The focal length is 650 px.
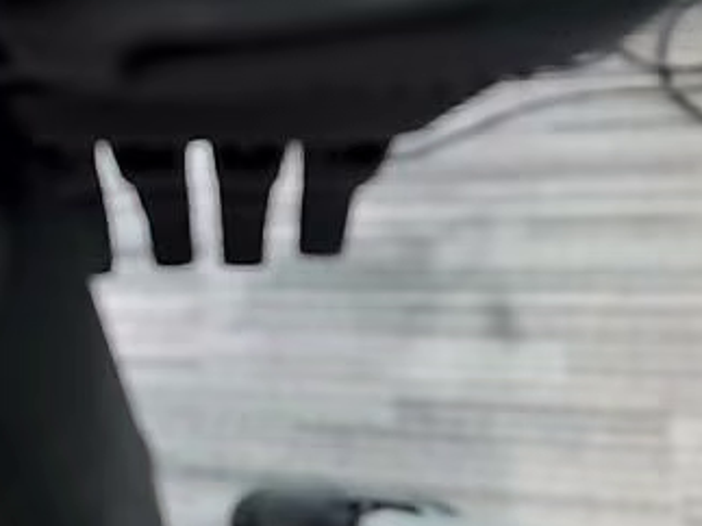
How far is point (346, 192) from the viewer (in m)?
0.129

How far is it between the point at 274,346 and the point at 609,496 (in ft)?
1.007

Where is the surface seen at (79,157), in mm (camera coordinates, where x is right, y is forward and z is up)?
(-30, 70, 12)

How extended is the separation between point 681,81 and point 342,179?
68.3 centimetres

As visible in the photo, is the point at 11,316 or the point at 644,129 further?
the point at 644,129

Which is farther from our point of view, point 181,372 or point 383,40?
point 181,372

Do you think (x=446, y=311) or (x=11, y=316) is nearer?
(x=11, y=316)

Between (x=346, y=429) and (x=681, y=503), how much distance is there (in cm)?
27.2

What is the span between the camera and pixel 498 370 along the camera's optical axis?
24.31 inches

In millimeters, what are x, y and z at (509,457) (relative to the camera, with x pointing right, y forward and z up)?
(132, 596, -167)

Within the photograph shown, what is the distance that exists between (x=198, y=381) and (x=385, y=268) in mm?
213

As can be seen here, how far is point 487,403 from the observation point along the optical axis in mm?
609

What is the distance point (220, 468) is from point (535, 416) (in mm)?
284

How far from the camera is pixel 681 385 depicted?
613 mm

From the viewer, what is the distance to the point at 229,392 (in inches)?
24.47

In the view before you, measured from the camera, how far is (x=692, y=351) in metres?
0.623

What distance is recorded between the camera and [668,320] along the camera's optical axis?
24.88 inches

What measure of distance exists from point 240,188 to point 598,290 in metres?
0.571

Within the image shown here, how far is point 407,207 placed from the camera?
2.188 feet

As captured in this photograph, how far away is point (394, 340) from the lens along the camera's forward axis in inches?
24.74

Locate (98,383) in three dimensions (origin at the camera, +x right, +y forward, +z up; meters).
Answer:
(-0.025, 0.062, -0.012)
